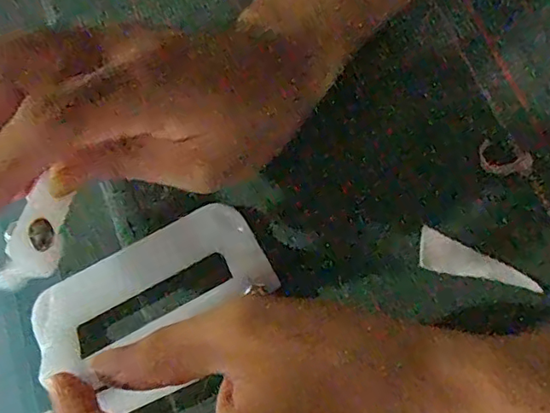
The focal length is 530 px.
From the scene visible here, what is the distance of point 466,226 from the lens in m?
0.282

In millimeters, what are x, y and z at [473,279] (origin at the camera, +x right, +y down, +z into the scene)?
(103, 38, 274)

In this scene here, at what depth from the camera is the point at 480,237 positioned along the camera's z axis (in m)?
0.280

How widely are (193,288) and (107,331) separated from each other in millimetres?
48

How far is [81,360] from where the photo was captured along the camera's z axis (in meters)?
0.267

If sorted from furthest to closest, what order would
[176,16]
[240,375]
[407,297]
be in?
1. [176,16]
2. [407,297]
3. [240,375]

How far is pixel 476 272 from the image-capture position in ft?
0.903

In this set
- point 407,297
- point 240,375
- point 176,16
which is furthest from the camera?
point 176,16

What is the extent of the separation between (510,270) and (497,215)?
30 millimetres

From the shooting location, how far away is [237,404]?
0.620 feet

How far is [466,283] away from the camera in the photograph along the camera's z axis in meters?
0.273

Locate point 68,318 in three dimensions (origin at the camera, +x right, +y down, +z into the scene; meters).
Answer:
(-0.104, 0.057, 0.275)

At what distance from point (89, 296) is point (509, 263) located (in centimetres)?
21.9

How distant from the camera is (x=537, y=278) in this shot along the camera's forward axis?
10.68 inches

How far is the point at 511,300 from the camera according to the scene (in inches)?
10.61

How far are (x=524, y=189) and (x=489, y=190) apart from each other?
0.73 inches

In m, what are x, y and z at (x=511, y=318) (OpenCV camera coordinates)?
(0.120, 0.057, 0.266)

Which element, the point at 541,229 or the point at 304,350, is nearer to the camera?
the point at 304,350

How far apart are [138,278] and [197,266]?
31 mm

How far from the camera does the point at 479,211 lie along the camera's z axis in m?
0.284

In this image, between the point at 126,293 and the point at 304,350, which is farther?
the point at 126,293

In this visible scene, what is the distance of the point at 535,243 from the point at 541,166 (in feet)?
0.138
